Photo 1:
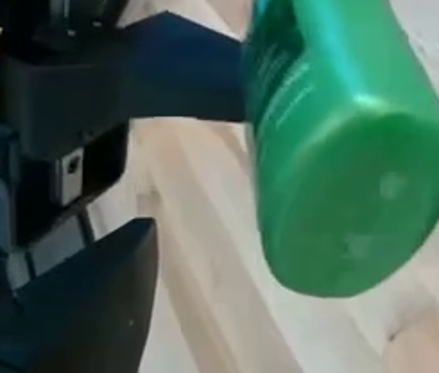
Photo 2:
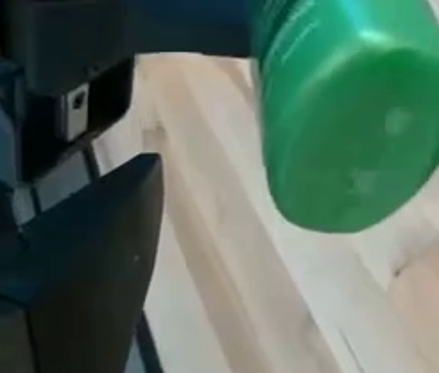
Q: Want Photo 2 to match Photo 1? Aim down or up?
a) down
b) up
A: b
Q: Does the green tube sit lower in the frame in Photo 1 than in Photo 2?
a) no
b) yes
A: b
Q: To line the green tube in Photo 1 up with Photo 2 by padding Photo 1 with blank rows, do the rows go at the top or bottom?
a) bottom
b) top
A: a
